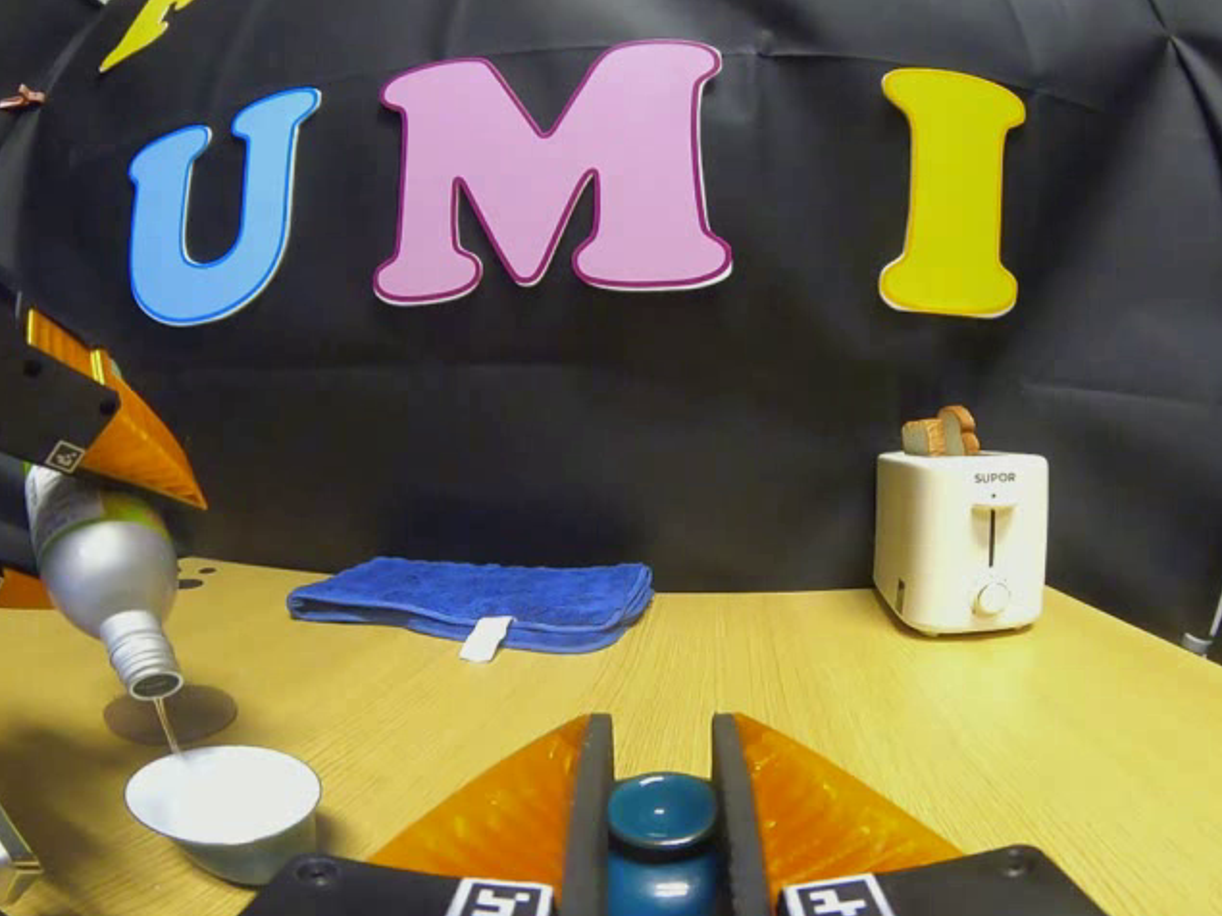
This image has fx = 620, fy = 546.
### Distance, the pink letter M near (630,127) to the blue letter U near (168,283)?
60.9 cm

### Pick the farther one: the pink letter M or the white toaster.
The pink letter M

